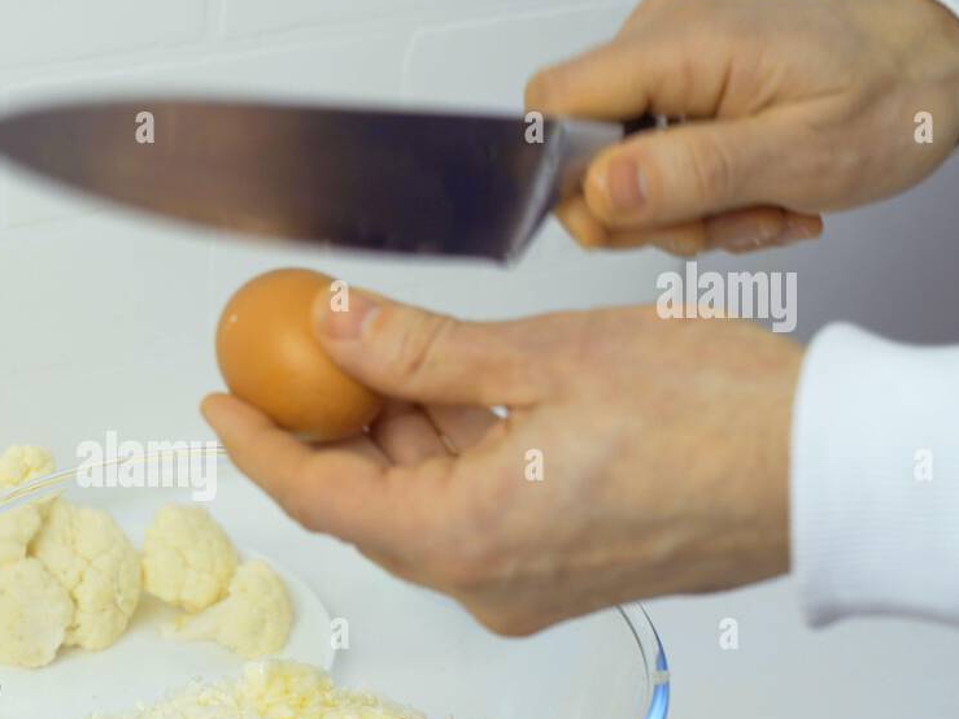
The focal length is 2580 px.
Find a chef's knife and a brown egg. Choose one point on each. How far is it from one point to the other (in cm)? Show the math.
Chef's knife: pixel (313, 169), depth ≈ 78.9 cm
Brown egg: pixel (288, 357), depth ≈ 81.9 cm
Offset across the image ≈ 5.6 cm
Depth offset = 81.9 - 78.9 = 3.0 cm
Total distance = sqrt(offset across the image^2 + depth offset^2) = sqrt(5.6^2 + 3.0^2) = 6.4 cm
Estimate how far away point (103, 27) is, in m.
1.082
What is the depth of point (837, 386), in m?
0.727
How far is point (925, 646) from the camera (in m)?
1.118
